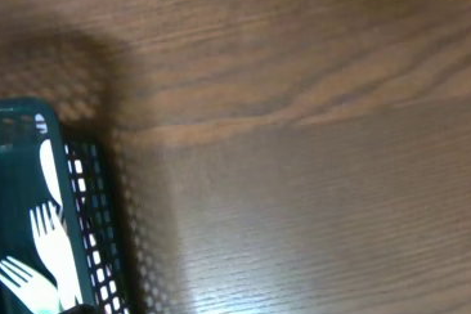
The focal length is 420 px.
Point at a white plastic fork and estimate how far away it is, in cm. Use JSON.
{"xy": [27, 283], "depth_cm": 31.5}
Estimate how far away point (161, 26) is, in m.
0.32
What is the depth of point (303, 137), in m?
0.32
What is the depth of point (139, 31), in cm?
31.9
